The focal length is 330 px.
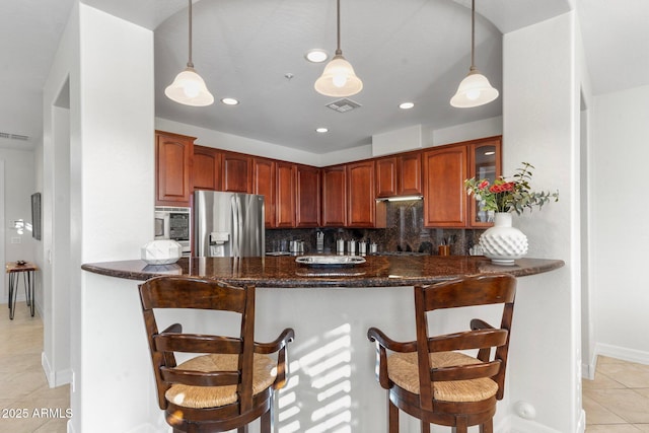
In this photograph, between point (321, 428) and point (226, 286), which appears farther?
point (321, 428)

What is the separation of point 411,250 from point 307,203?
1725 mm

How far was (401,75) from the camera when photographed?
9.42 ft

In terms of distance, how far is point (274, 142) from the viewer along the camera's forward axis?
16.9ft

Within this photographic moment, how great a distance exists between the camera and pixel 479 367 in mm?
1135

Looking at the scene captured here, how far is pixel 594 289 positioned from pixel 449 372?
131 inches

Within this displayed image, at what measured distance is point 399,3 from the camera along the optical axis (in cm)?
196

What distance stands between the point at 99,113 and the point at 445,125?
3780mm

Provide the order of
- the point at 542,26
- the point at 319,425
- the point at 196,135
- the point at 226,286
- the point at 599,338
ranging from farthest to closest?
the point at 196,135
the point at 599,338
the point at 542,26
the point at 319,425
the point at 226,286

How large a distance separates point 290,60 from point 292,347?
82.1 inches

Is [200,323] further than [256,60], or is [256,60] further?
[256,60]

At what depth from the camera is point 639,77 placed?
10.0ft

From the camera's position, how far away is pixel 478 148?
3799 millimetres

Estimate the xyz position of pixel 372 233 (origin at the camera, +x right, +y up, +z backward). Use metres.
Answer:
(0.75, -0.27, -5.21)

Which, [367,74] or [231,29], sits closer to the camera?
[231,29]

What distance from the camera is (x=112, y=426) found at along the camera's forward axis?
1.85 metres

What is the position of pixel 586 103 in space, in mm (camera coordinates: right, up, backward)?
(2255, 968, -2867)

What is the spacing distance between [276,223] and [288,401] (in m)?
3.28

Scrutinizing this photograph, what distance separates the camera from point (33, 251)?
19.1ft

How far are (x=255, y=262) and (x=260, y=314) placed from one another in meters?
0.35

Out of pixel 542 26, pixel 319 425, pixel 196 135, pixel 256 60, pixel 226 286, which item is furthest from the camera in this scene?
pixel 196 135

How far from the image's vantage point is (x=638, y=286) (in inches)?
127

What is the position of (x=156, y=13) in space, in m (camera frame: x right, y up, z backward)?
(-0.95, 1.15, -1.89)
